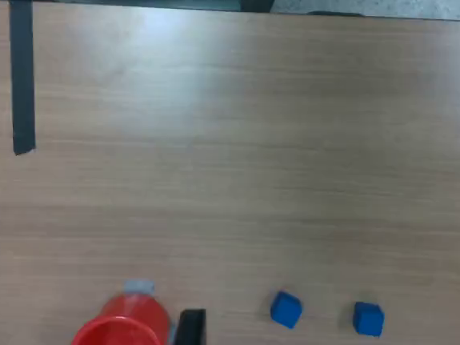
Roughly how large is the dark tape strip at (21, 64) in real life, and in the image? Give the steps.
Physical size ≈ 15.5 cm
Edge pixels: (20, 0), (24, 152)
Apparent size = √((24 - 20)² + (152 - 0)²) = 152 px
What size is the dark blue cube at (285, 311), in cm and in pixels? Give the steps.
Physical size ≈ 3.1 cm
Edge pixels: (280, 322), (293, 296)
Apparent size = √((293 - 280)² + (322 - 296)²) = 29 px
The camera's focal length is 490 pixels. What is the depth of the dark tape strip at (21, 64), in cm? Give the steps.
Distance = focal length · physical size / apparent size = 490 · 15.5 / 152 = 50.0 cm
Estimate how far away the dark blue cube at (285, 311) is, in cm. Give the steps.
Distance = focal length · physical size / apparent size = 490 · 3.1 / 29 = 52.4 cm
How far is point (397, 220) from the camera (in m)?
0.531
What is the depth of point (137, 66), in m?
0.506
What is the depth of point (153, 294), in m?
0.542
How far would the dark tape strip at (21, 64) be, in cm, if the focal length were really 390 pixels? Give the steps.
Distance = focal length · physical size / apparent size = 390 · 15.5 / 152 = 39.8 cm
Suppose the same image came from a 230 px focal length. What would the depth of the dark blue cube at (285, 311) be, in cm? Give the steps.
Distance = focal length · physical size / apparent size = 230 · 3.1 / 29 = 24.6 cm
